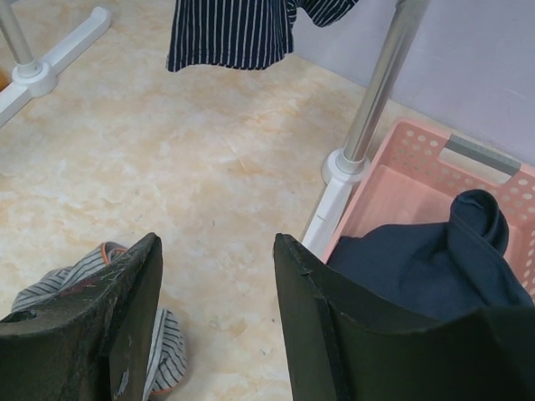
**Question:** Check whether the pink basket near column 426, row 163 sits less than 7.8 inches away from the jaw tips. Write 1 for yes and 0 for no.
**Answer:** 0

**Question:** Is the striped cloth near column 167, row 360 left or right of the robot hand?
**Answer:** Left.

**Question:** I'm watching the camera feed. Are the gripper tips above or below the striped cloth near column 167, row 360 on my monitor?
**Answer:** Above.

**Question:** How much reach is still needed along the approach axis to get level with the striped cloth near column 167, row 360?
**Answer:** ~2.3 centimeters.

